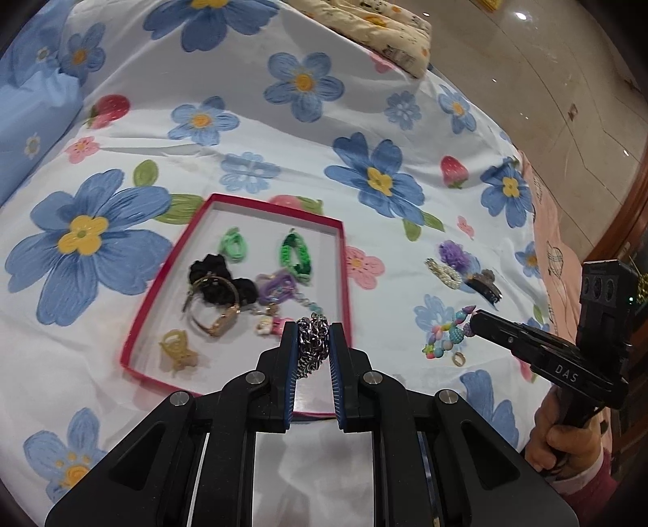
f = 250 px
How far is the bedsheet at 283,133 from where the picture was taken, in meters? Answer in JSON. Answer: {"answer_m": 0.49}
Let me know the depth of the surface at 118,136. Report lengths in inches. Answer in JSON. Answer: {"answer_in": 13}
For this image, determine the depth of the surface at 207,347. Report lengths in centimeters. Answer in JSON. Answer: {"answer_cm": 22}
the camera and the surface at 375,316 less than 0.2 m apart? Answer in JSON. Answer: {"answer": false}
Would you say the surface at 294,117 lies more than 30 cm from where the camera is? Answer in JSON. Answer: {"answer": true}
